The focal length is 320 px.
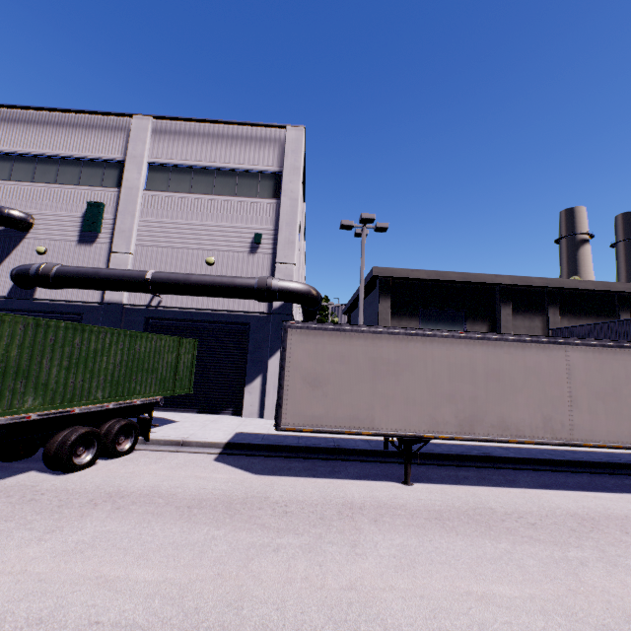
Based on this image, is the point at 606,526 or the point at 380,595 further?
the point at 606,526

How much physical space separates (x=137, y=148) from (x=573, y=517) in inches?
855

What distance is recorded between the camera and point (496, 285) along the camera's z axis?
86.5 ft

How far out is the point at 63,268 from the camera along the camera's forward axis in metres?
13.9

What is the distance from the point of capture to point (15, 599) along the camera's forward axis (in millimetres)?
3760

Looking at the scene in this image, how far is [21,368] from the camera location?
22.6ft

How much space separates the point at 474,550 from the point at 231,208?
627 inches

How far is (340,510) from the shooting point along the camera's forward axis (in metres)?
6.54

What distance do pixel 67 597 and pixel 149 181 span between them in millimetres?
17120

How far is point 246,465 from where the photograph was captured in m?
8.90

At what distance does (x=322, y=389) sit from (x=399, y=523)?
3.30 metres

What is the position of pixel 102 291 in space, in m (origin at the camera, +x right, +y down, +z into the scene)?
(-10.35, -1.17, 15.30)

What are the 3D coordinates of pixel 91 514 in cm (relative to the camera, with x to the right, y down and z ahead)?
(-413, 366, 581)

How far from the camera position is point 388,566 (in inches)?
189

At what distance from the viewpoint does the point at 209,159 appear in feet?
53.9

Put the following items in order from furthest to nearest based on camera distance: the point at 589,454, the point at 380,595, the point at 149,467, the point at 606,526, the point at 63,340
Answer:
the point at 589,454, the point at 149,467, the point at 63,340, the point at 606,526, the point at 380,595

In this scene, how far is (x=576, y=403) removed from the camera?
329 inches

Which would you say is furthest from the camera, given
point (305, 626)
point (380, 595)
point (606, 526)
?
point (606, 526)

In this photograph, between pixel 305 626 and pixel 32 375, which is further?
pixel 32 375

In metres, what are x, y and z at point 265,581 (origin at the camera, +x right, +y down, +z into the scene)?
(-0.68, 3.64, 4.32)

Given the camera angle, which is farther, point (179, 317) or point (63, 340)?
point (179, 317)

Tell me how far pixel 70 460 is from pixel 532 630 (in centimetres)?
928

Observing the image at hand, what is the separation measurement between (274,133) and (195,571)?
59.4 ft
